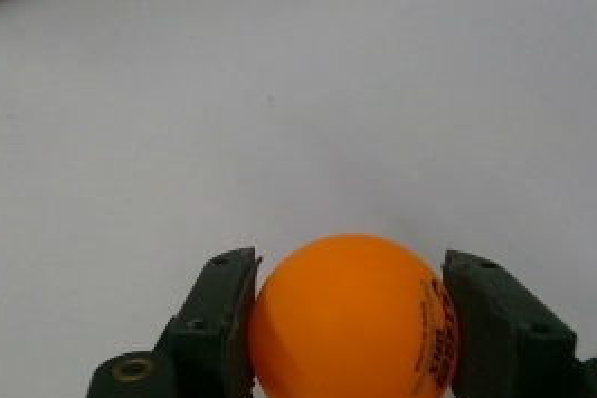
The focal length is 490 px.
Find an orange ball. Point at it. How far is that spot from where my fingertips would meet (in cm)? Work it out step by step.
Where the fingertips would meet: at (339, 278), depth ~ 11.2 cm
Orange ball: at (352, 323), depth ~ 6.9 cm
Ahead = object depth - fingertip depth = 6.9 - 11.2 = -4.3 cm
Right of the fingertips ~ -0.2 cm
Down from the fingertips ~ 0.4 cm
Total distance = sqrt(ahead**2 + right**2 + down**2) = sqrt((-4.3)**2 + (-0.2)**2 + 0.4**2) = 4.3 cm
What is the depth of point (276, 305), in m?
0.073
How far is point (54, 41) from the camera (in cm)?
21.7
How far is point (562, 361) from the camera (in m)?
0.064
